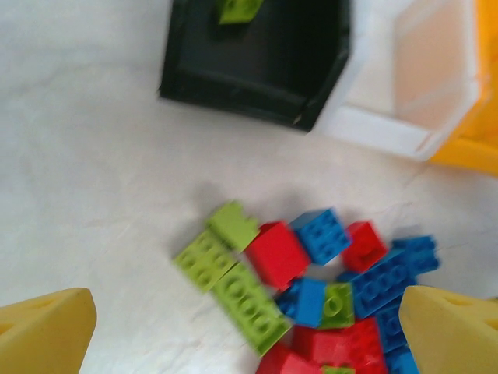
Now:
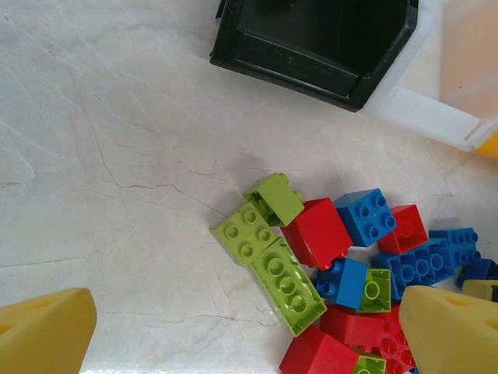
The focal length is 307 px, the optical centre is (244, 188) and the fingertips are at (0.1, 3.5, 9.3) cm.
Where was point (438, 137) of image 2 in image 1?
[390, 151]
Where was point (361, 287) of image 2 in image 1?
[319, 305]
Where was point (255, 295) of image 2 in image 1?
[219, 320]
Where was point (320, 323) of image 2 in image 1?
[291, 340]
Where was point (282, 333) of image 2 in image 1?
[247, 355]
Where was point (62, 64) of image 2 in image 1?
[14, 109]
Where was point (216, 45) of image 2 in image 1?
[163, 82]
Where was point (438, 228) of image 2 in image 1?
[401, 237]
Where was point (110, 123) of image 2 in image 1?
[64, 164]
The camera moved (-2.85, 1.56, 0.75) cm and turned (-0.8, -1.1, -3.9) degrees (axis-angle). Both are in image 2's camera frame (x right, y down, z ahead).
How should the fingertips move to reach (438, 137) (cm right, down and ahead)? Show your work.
Match in image 1: (390, 151)
Lens distortion: small
With the camera's turn undone = (390, 151) rotated by (0.8, 1.1, 3.9) degrees = (400, 157)
Disparity in x = 400 - 438 = -38 px
Pixels from centre = 400 - 244 = 156 px
Depth = (focal length · move right - pixels from centre · move ahead) / disparity = (307 · (-2.85) - 156 · 0.75) / (-38) = (-874.95 - 117) / (-38) = -991.95 / (-38) = 26.1 cm
Right of the camera ≈ 16.7 cm
Down from the camera ≈ -4.3 cm
From the fingertips = (right, down, depth) - fingertips = (16.7, -4.3, 26.1) - (0.1, 3.5, 9.3) = (16.6, -7.8, 16.8) cm
Would the fingertips close on that exact spot? no
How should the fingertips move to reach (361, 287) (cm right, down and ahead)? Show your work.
Match in image 1: (319, 305)
Lens distortion: small
With the camera's turn undone = (319, 305) rotated by (0.8, 1.1, 3.9) degrees = (317, 306)
Disparity in x = 317 - 361 = -44 px
Pixels from centre = 317 - 244 = 73 px
Depth = (focal length · move right - pixels from centre · move ahead) / disparity = (307 · (-2.85) - 73 · 0.75) / (-44) = (-874.95 - 54.75) / (-44) = -929.7 / (-44) = 21.1 cm
Right of the camera = (x - centre x) · depth / focal length = (361 - 244) · 21.1 / 307 = 8.0 cm
Down from the camera = (y - centre y) · depth / focal length = (287 - 188) · 21.1 / 307 = 6.8 cm
From the fingertips = (right, down, depth) - fingertips = (8.0, 6.8, 21.1) - (0.1, 3.5, 9.3) = (7.9, 3.3, 11.8) cm
Would the fingertips close on that exact spot? no
